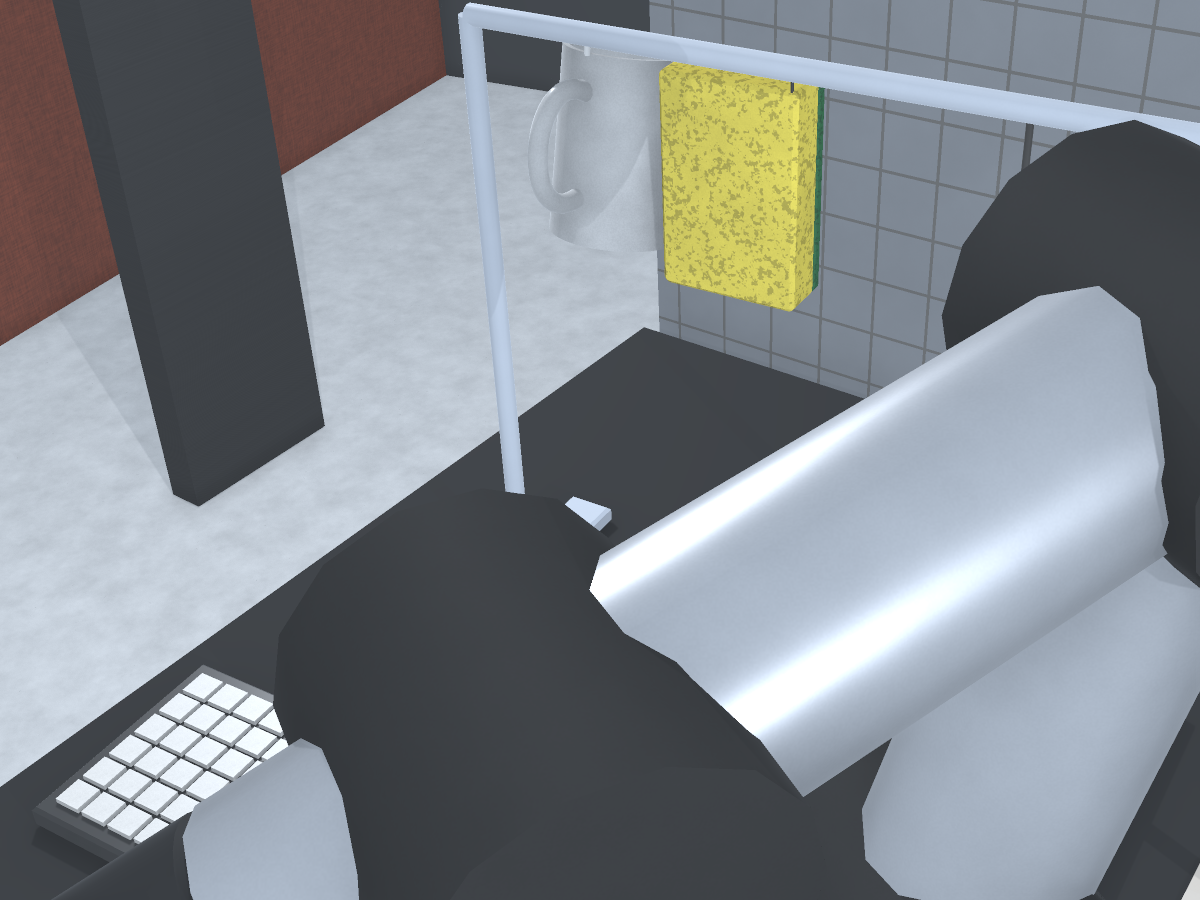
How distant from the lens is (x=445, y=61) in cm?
420.9

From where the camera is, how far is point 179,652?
2299mm

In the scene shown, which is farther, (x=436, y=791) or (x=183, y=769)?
(x=183, y=769)

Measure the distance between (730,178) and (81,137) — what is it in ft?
8.844

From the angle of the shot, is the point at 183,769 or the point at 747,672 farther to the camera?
the point at 183,769

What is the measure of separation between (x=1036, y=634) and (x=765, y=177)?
39.4 centimetres

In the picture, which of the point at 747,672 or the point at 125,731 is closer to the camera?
the point at 747,672

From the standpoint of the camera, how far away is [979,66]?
100.5cm

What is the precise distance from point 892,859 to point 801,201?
0.357 metres

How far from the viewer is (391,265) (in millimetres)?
3306

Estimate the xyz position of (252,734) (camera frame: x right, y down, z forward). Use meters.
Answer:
(-0.190, 0.156, 0.859)

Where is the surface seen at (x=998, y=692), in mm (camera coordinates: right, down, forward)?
(112, 68, 440)

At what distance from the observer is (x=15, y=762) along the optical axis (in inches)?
83.68

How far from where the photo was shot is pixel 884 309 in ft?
3.747

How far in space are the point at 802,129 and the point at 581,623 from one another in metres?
0.430

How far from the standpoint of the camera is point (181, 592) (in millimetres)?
2417

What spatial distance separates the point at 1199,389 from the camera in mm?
366
